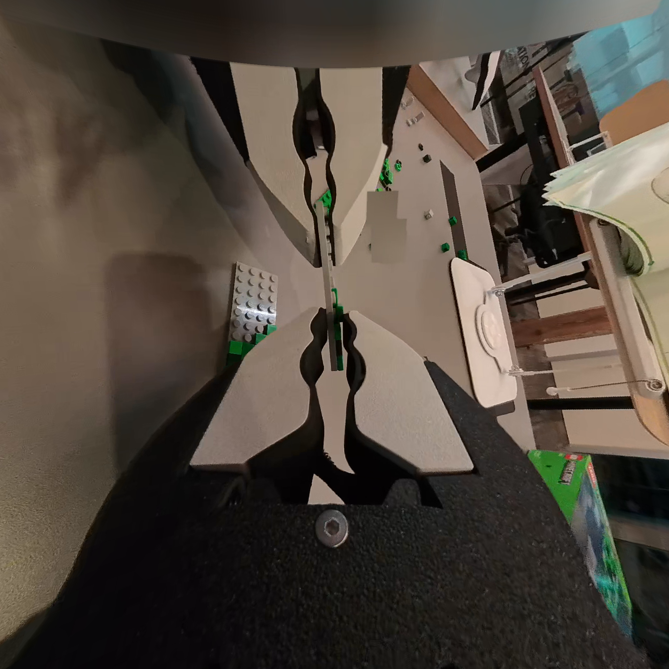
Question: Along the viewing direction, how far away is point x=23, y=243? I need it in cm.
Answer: About 12.7 cm.

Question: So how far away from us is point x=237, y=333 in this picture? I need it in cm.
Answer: I'd estimate 18.1 cm.

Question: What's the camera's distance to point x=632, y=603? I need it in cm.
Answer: Approximately 196.4 cm.

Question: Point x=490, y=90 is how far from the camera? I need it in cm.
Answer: About 405.5 cm.

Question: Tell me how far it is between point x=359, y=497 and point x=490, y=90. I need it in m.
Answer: I get 5.752 m.

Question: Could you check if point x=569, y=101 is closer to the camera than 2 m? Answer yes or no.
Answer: no

